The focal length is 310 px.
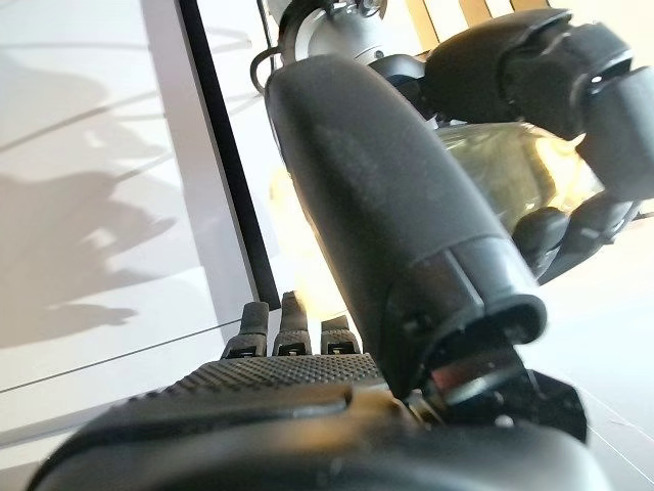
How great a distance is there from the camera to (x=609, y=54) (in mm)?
99

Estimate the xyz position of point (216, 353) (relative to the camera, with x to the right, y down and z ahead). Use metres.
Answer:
(-0.108, 0.115, 0.315)

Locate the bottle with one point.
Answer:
(502, 169)

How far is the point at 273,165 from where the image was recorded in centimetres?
29.7

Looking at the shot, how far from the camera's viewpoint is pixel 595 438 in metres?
0.25

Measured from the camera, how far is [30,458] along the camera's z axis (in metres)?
0.34

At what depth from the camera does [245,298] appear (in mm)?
314

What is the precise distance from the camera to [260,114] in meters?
0.30

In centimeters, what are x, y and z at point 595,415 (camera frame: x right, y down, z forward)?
(22.5, 14.6, 25.4)

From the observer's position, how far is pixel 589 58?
100 millimetres

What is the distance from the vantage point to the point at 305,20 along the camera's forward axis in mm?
176
